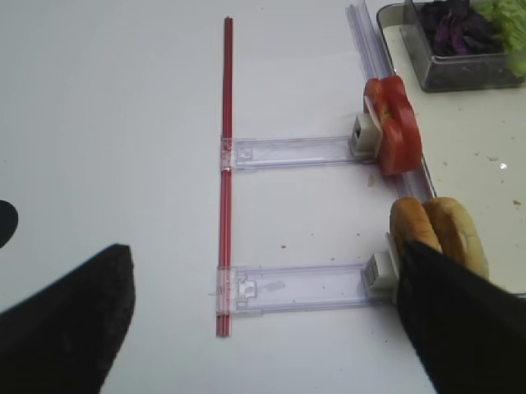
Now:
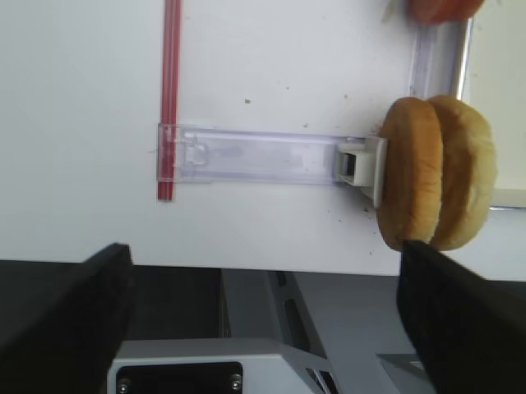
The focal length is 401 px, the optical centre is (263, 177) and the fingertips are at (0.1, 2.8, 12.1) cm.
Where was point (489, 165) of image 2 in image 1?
[464, 215]
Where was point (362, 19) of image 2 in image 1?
[355, 186]
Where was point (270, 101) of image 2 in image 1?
[301, 244]
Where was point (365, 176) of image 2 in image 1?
[386, 267]
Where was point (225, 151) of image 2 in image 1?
[270, 286]
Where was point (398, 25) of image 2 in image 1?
[380, 186]
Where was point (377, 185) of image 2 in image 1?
[397, 274]
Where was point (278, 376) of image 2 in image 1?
out of view
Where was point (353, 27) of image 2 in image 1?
[350, 191]
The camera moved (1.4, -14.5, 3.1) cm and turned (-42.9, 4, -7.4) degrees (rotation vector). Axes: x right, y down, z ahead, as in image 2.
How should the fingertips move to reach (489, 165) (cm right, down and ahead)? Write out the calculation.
Match in image 1: (464, 215)
Lens distortion: small
Corrected for the turn = (464, 215) rotated by (42.9, -4, 7.4) degrees = (483, -91)
Parallax in y = -91 - 165 = -256 px
Pixels from centre = -91 - 177 = -268 px
Depth = (focal length * move down - pixels from centre * move ahead) / parallax = (401 * (-14.5) - (-268) * 3.1) / (-256) = (-5814.5 - (-830.8)) / (-256) = -4983.7 / (-256) = 19.5 cm
Right of the camera ~ 10.8 cm
Down from the camera ~ -0.6 cm
From the fingertips = (right, down, depth) - fingertips = (10.8, -0.6, 19.5) - (0.1, 2.8, 12.1) = (10.7, -3.4, 7.4) cm
Between the fingers? no
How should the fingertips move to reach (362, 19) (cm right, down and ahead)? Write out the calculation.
Match in image 1: (355, 186)
Lens distortion: small
Corrected for the turn = (355, 186) rotated by (42.9, -4, 7.4) degrees = (371, -159)
Parallax in y = -159 - 19 = -178 px
Pixels from centre = -159 - 177 = -336 px
Depth = (focal length * move down - pixels from centre * move ahead) / parallax = (401 * (-14.5) - (-336) * 3.1) / (-178) = (-5814.5 - (-1041.6)) / (-178) = -4772.9 / (-178) = 26.8 cm
Right of the camera = (x - centre x) * depth / focal length = (362 - 263) * 26.8 / 401 = 6.6 cm
Down from the camera = (y - centre y) * depth / focal length = (19 - 177) * 26.8 / 401 = -10.6 cm
From the fingertips = (right, down, depth) - fingertips = (6.6, -10.6, 26.8) - (0.1, 2.8, 12.1) = (6.5, -13.4, 14.7) cm
Between the fingers? no
